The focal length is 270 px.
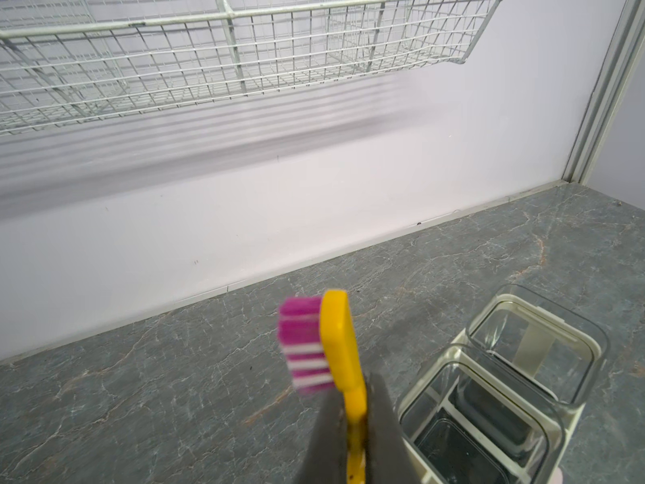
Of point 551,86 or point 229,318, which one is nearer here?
point 229,318

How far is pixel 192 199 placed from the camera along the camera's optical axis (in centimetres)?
39.6

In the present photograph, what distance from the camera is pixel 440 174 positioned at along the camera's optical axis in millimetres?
483

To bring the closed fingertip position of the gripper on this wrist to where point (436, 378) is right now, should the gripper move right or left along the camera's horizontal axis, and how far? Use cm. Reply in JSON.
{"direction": "right", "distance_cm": 7.4}

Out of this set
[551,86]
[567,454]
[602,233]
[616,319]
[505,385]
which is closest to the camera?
[505,385]

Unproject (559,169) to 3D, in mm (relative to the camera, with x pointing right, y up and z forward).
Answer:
(531, 152, 557)

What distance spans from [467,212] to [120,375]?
1.905 ft

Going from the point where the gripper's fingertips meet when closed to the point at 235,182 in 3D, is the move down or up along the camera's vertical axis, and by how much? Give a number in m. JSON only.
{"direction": "up", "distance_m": 0.129}

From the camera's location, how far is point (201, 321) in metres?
0.397

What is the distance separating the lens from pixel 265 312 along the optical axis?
1.284 ft

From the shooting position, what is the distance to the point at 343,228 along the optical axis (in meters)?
0.482

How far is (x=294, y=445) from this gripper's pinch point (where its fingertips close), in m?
0.211

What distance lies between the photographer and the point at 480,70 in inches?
16.08

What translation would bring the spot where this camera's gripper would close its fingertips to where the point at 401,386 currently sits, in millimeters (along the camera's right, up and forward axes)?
(74, -93, 185)

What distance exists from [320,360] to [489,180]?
22.52 inches

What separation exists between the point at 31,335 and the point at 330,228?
0.446 meters

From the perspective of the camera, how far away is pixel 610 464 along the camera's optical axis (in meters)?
0.203

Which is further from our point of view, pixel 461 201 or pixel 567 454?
pixel 461 201

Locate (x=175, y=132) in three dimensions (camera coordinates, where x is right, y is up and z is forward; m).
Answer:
(-0.179, 0.127, 0.354)

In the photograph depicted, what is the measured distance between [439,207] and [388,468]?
51.8cm

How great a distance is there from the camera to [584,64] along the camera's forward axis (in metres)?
0.447

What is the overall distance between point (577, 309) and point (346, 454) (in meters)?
0.394

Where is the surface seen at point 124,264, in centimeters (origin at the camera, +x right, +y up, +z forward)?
(-27.7, -3.0, 41.3)

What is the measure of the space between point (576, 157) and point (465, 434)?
62.3 cm

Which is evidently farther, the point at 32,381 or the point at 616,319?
the point at 32,381

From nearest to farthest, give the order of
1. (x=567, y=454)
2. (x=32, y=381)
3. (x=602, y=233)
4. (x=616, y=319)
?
(x=567, y=454)
(x=616, y=319)
(x=32, y=381)
(x=602, y=233)

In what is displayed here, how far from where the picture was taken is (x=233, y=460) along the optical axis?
0.856ft
